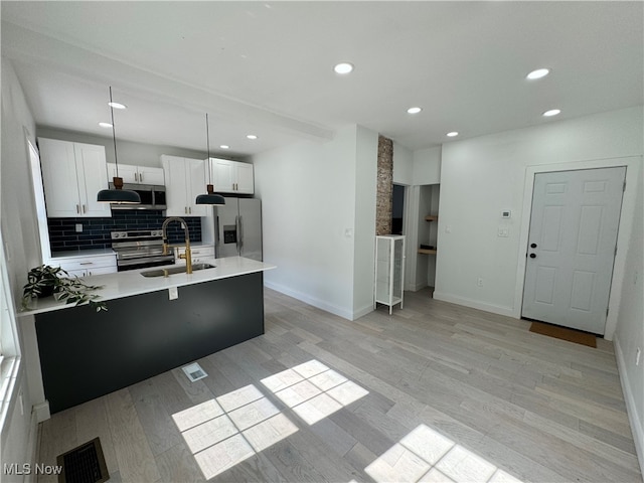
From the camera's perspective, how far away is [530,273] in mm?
3600

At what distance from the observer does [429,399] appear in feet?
7.04

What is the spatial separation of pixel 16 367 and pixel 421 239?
526cm

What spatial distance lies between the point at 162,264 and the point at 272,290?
1938 mm

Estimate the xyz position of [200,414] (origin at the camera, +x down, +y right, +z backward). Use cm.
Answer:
(131, -92, -198)

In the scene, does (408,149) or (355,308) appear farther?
(408,149)

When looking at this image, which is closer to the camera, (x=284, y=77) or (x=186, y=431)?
(x=186, y=431)

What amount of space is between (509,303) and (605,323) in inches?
37.3

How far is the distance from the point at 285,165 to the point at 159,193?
2142mm

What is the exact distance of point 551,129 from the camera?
10.8 feet

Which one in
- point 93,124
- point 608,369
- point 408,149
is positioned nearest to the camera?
point 608,369

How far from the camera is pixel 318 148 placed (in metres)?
3.95

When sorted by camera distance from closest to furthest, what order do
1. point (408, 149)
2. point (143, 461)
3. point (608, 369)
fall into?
point (143, 461), point (608, 369), point (408, 149)

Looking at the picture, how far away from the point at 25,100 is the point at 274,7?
2.93 meters

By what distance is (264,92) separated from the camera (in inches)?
98.8

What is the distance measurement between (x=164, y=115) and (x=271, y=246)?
269 cm

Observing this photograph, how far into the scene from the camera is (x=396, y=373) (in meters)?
2.49

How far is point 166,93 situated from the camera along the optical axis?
2.26 metres

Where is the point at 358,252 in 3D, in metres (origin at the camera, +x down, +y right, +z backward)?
(0.15, 0.52, -3.70)

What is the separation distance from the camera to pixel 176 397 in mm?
2145

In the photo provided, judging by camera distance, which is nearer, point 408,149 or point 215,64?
point 215,64

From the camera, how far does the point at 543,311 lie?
3545 millimetres

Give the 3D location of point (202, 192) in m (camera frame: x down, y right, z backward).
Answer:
(-0.90, -2.21, -4.83)
